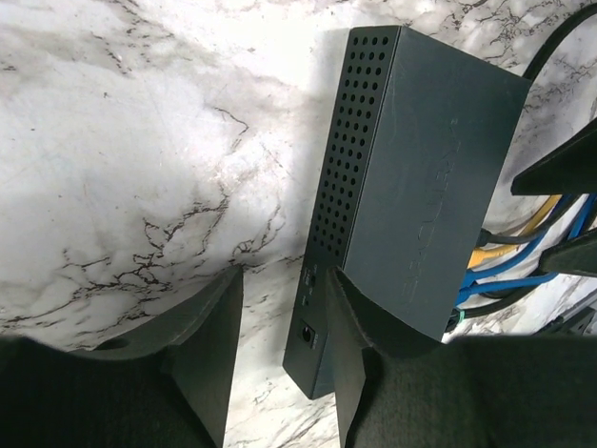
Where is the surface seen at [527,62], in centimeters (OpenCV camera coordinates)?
(13.4, -9.5, 21.7)

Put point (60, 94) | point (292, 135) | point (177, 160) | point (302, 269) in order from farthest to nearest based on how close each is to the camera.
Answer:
point (302, 269), point (292, 135), point (177, 160), point (60, 94)

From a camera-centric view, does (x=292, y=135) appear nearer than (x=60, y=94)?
No

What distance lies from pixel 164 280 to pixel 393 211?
0.094 metres

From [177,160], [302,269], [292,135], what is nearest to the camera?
[177,160]

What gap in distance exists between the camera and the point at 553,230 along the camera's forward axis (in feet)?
1.078

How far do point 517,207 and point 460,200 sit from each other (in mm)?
128

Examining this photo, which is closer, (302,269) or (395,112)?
(395,112)

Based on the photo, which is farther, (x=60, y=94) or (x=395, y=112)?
(x=395, y=112)

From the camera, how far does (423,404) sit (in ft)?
0.137

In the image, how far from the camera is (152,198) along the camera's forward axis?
0.402 feet

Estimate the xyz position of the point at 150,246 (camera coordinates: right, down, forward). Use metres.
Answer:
(-0.051, 0.008, 0.128)

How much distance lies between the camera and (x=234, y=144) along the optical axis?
13.2 cm

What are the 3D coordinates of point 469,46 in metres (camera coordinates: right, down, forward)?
(0.085, -0.088, 0.183)

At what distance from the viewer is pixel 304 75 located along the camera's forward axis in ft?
0.452

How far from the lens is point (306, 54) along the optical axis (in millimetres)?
135

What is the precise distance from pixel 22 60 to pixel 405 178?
12.9 centimetres

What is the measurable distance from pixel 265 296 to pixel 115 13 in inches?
4.55

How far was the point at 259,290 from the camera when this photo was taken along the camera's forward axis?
162 millimetres

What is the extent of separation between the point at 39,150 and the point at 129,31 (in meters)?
0.041

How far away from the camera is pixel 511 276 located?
314mm

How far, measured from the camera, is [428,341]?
0.076 meters

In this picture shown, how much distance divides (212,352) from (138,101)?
7.5 cm
